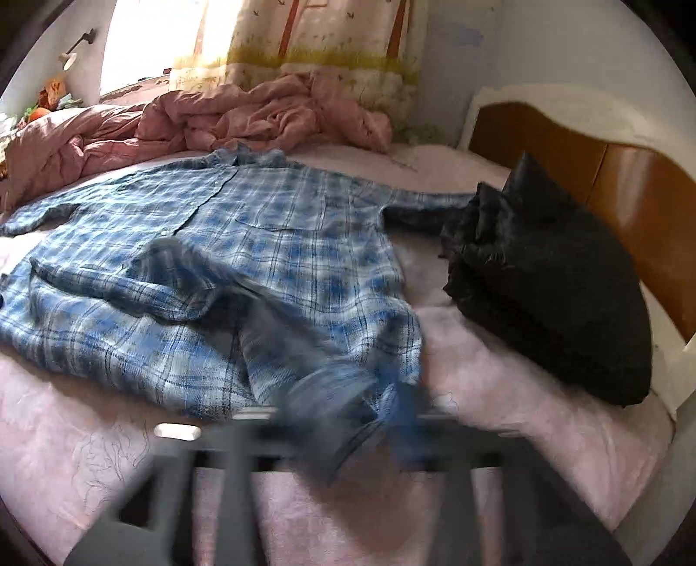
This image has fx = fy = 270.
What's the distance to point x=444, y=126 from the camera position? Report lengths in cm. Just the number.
117
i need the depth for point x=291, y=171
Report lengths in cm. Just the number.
51
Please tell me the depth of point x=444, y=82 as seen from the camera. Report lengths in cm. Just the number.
100
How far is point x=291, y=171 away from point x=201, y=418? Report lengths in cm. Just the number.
51
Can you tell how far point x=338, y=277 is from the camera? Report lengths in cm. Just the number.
25
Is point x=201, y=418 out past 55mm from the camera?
yes
